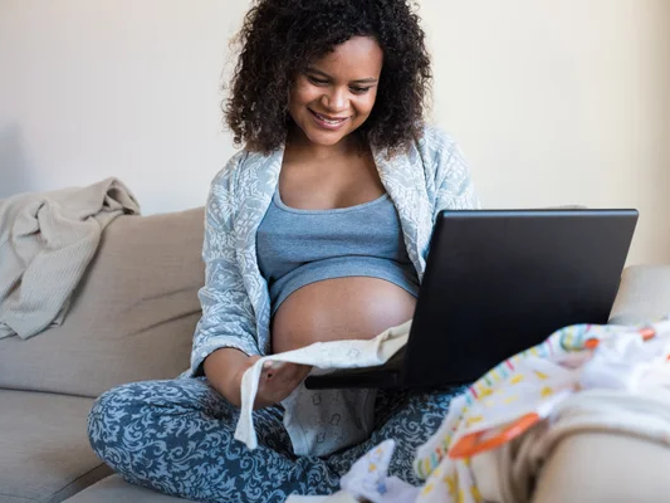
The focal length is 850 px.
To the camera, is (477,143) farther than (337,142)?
Yes

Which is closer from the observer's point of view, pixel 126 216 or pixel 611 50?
pixel 611 50

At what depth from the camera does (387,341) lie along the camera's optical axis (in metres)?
1.00

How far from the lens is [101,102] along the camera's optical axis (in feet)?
7.69

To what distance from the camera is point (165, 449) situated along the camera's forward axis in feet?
3.74

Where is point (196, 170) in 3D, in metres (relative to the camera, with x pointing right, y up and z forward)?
(-0.36, 0.21, 2.20)

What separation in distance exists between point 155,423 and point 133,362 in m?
0.72

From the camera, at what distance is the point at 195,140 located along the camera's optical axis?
220 centimetres

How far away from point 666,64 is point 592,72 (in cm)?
14

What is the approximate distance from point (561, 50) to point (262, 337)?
0.89 m

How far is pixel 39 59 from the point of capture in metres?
2.43

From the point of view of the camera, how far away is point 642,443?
0.62 metres

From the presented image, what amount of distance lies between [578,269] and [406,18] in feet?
1.95

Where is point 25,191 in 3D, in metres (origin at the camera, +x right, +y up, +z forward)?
(-0.91, 0.18, 2.51)

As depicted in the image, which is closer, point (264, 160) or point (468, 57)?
point (264, 160)

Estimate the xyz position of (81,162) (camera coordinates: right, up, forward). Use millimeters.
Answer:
(-715, 250, 2405)

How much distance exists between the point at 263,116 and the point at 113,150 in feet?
3.46

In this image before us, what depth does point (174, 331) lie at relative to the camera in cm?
184

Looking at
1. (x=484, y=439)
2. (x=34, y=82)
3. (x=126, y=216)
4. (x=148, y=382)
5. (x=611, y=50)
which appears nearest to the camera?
(x=484, y=439)

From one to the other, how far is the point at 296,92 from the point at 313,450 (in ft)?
1.80

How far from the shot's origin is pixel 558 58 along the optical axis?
1749 mm

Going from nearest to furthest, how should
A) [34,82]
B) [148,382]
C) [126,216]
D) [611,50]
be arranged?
[148,382]
[611,50]
[126,216]
[34,82]

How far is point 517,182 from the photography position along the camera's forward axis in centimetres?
182
